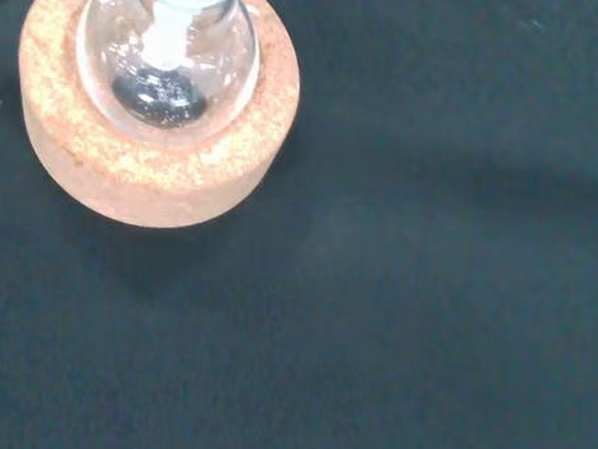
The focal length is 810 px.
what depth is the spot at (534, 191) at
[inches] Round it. 11
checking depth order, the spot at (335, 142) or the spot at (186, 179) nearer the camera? spot at (186, 179)
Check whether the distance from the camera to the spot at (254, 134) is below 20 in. Yes.
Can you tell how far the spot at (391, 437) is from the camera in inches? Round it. 9
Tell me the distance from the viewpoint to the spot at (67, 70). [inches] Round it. 9
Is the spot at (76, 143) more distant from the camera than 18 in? No.
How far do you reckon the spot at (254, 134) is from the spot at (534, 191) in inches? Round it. 4
